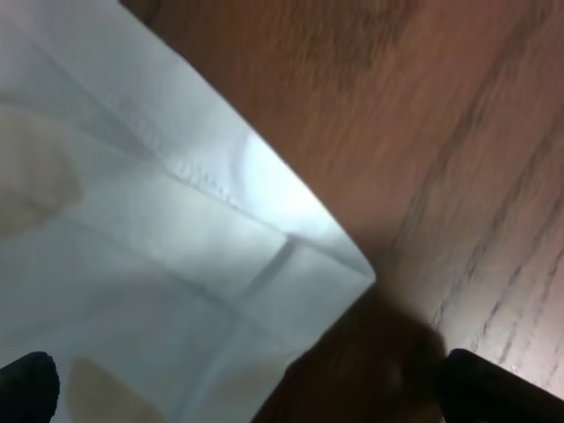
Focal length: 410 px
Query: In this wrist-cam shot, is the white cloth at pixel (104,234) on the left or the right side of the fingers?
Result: Left.
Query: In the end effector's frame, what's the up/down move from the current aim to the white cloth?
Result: Up 2.6 centimetres.
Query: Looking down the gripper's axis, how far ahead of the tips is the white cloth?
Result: 2.0 centimetres.
